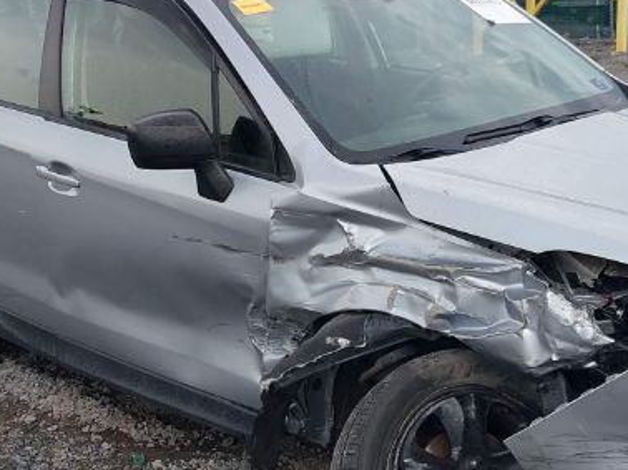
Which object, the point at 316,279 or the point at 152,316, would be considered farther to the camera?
the point at 152,316

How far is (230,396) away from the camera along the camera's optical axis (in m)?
3.20

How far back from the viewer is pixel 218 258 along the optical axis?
10.3ft

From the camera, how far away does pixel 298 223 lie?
9.50ft

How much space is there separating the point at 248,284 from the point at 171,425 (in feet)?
4.12

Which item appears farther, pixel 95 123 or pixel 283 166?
pixel 95 123

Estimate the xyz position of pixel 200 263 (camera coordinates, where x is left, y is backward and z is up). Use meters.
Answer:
(0.33, -3.19, -0.08)

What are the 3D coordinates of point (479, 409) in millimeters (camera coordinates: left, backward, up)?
(-412, -2598, -434)

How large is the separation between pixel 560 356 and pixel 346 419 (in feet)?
2.38

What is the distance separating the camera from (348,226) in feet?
9.20

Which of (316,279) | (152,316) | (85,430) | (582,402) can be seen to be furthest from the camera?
(85,430)

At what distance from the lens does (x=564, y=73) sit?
12.3 feet

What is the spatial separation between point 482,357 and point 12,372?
2840 millimetres

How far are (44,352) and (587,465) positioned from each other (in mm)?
2323

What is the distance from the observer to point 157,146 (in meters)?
2.94

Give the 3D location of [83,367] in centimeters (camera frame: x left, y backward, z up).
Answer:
(80, -384, -47)

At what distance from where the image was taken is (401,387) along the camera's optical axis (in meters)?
2.64

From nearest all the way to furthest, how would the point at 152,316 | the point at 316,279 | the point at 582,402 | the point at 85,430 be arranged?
the point at 582,402
the point at 316,279
the point at 152,316
the point at 85,430

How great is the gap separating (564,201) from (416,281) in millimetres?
424

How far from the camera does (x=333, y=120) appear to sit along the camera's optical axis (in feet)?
10.1

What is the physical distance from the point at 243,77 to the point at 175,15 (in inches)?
15.8

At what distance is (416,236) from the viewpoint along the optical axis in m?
2.69

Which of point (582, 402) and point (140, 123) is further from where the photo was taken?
point (140, 123)
